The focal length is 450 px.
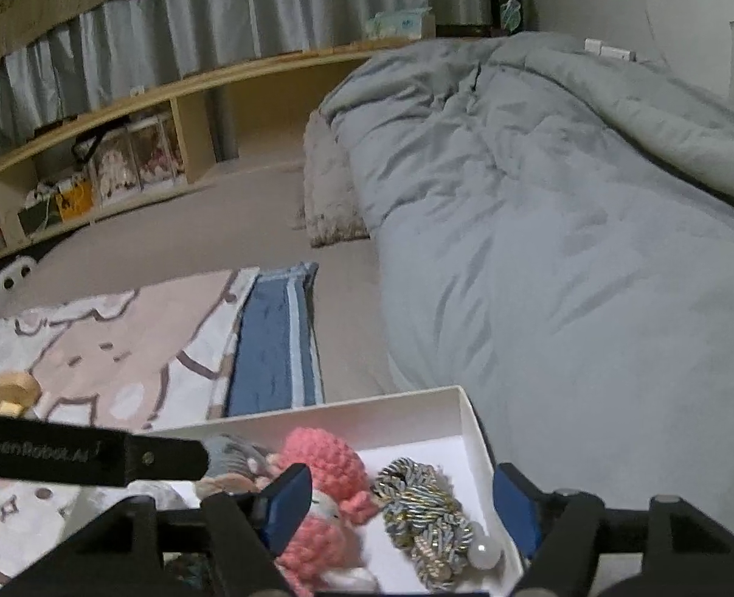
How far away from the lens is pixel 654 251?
0.906 ft

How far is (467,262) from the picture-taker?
16.23 inches

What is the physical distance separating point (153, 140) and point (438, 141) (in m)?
0.933

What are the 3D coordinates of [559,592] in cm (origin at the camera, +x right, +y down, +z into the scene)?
(2.7, 4.1, 4.9)

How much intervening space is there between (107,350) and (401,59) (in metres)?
0.680

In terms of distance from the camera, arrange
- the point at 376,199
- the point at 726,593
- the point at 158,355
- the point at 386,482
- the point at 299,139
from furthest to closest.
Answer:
the point at 299,139 → the point at 376,199 → the point at 158,355 → the point at 386,482 → the point at 726,593

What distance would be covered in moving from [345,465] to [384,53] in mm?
740

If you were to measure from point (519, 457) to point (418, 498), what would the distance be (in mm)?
68

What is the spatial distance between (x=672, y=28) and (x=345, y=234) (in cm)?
75.6

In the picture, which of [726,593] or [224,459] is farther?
[224,459]

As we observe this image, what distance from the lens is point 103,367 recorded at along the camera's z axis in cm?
51.9

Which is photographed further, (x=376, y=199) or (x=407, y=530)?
(x=376, y=199)

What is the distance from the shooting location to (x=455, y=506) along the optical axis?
251 millimetres

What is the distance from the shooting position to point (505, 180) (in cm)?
52.3

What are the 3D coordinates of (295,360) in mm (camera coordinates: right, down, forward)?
(-78, 66, 483)

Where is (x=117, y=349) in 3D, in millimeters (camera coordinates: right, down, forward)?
(-344, 59, 551)

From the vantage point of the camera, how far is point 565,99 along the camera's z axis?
58.6 centimetres

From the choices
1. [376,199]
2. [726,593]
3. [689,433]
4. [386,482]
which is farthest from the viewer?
[376,199]

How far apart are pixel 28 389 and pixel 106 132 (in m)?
0.922

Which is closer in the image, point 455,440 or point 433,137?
point 455,440

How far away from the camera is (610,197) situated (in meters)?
0.387

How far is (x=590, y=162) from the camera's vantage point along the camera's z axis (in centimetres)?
46.5

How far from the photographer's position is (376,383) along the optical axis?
0.455m
